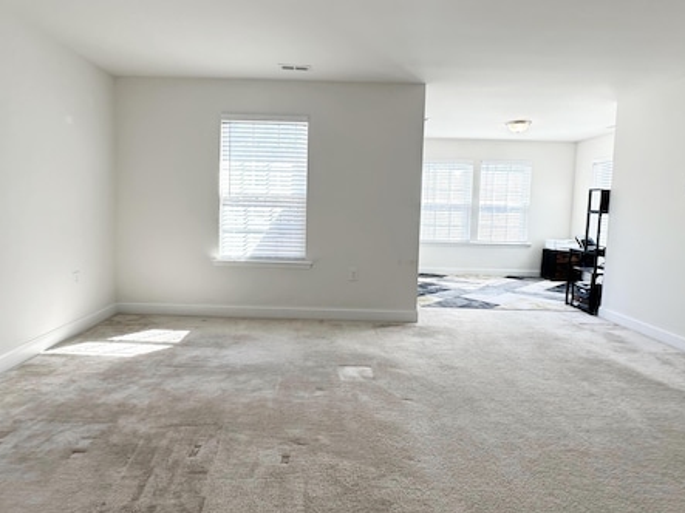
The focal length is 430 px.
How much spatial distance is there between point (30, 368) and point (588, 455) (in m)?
3.51

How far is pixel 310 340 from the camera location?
384 cm

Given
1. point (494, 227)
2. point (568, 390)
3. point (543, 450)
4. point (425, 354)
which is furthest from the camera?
point (494, 227)

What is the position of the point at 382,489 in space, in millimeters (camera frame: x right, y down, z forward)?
(162, 976, 1872)

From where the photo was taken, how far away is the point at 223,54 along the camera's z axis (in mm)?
3521

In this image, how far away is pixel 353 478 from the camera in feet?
6.35

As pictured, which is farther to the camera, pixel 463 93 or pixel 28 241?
pixel 463 93

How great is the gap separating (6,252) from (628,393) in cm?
434

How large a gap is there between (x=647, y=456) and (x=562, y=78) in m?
3.26

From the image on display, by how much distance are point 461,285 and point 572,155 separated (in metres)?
3.43

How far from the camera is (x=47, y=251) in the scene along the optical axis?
3279 millimetres

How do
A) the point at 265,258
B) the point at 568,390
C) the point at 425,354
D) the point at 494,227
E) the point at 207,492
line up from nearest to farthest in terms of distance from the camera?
the point at 207,492, the point at 568,390, the point at 425,354, the point at 265,258, the point at 494,227

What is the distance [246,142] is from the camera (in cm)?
439

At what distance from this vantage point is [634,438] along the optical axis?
2.43 meters

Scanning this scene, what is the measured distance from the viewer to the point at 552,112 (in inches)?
217

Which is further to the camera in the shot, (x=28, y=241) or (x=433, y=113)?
(x=433, y=113)

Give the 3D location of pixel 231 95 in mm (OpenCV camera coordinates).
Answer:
(-1162, -1679, 4288)

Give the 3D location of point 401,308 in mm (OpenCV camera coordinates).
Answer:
(606, 534, 4600)

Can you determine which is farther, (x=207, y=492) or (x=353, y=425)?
(x=353, y=425)

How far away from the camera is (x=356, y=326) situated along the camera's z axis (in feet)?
14.3

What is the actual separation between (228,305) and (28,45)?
110 inches

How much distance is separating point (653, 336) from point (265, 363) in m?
3.77

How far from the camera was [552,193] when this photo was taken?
8022 mm
